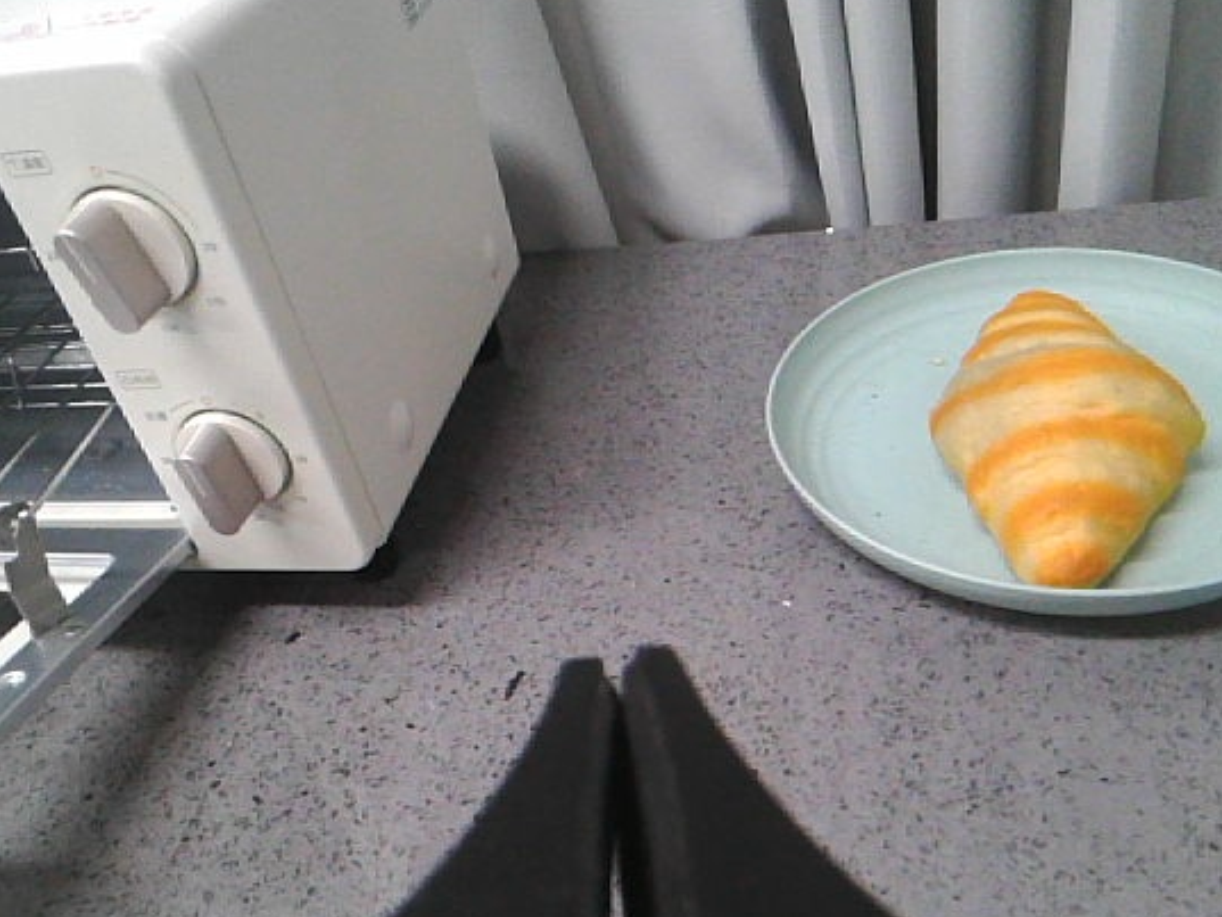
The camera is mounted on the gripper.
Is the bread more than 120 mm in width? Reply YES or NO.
NO
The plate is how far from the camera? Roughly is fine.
roughly 445 mm
